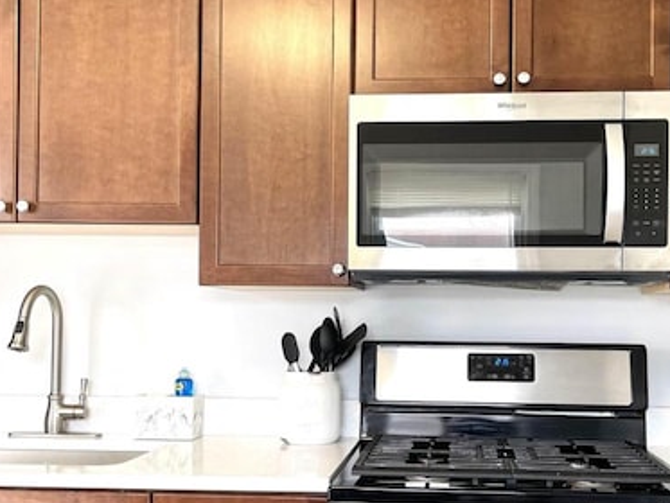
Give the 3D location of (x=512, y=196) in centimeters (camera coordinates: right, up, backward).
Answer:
(43, 13, -183)

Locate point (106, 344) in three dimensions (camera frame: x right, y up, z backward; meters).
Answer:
(-0.68, -0.28, -2.34)

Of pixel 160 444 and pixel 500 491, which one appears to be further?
pixel 160 444

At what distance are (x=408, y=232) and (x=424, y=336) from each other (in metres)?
0.47

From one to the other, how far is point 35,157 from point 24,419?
2.62 feet

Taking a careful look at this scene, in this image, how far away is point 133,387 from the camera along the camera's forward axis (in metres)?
2.33

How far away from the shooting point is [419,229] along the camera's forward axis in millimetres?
1856

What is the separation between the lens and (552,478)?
1.59 meters

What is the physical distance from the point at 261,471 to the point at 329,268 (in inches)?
21.0

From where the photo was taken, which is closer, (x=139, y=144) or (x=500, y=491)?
(x=500, y=491)

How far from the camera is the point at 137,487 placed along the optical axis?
166 centimetres

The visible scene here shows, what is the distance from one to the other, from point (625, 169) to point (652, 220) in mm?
135

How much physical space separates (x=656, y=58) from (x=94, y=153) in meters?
1.43

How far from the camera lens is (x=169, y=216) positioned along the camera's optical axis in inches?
79.4

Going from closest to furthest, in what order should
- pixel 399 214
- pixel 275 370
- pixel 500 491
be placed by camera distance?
pixel 500 491 → pixel 399 214 → pixel 275 370

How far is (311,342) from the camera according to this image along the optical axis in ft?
6.99

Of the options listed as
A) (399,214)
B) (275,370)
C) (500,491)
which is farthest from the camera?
(275,370)

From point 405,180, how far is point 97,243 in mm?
1019

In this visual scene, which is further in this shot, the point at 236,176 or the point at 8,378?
the point at 8,378

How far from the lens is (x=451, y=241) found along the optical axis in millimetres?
1839

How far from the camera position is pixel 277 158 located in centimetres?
198

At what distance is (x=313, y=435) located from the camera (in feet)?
6.78

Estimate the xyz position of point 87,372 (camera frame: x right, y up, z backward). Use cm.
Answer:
(-74, -36, -234)
